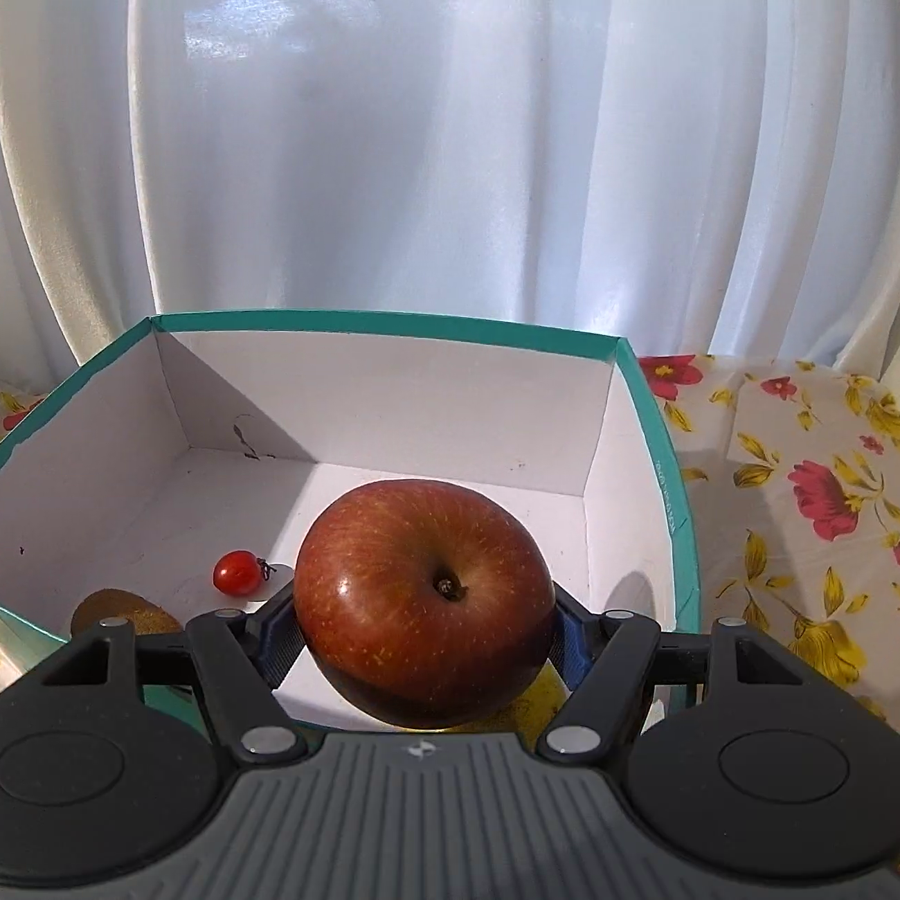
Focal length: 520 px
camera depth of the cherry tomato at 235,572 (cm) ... 24.8
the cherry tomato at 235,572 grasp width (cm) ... 2.5
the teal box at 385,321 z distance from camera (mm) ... 266
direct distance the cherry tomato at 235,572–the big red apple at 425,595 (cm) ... 17.9
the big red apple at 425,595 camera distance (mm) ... 100
